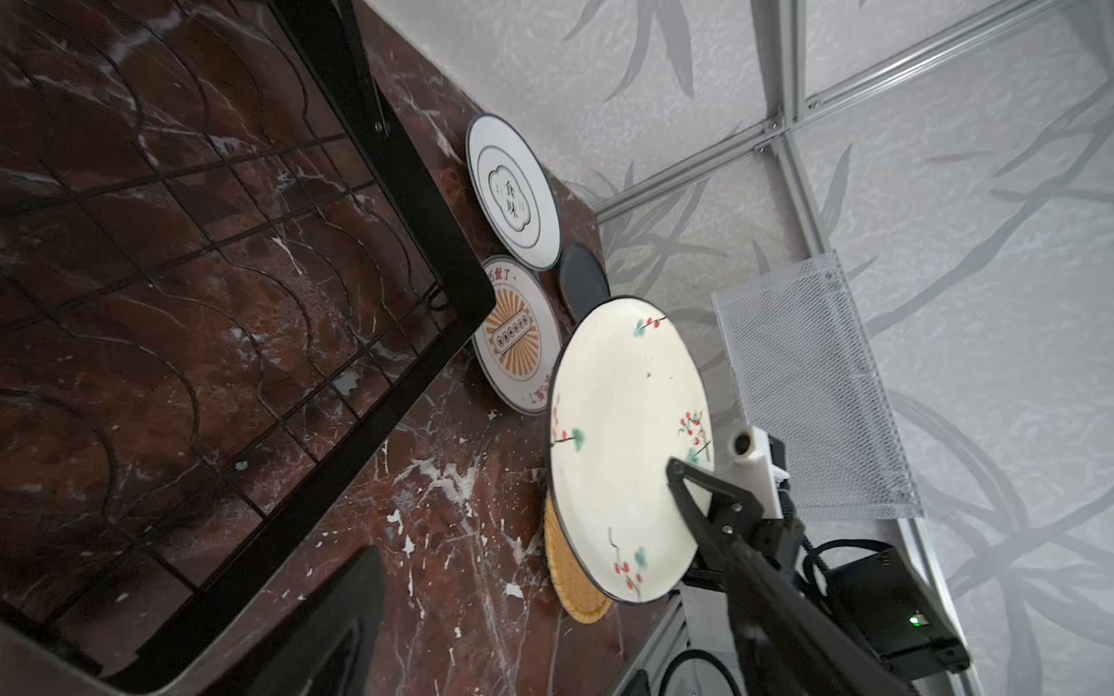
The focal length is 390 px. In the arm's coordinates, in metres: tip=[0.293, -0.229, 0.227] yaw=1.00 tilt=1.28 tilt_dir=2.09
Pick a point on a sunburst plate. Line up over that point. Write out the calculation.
Sunburst plate: at (517, 337)
Going straight down, the gripper lands at: (203, 585)
Error right in the image ≈ 0.217 m
Error up in the image ≈ 0.246 m
Image right, in the arm's axes = (cos(yaw), sin(yaw)) = (cos(1.00), sin(1.00)) = (0.540, 0.841)
Image up, in the arm's axes = (-sin(yaw), cos(yaw)) = (-0.841, 0.540)
Move = error right × image right + error up × image up = 0.217 × (0.540, 0.841) + 0.246 × (-0.841, 0.540) = (-0.090, 0.315) m
New position = tip + move = (0.293, -0.229) + (-0.090, 0.315) = (0.203, 0.086) m
Length of the move = √((-0.090)² + 0.315²) = 0.328 m
Lined up before the move (within 0.02 m)? 0.328 ≥ 0.02, so no
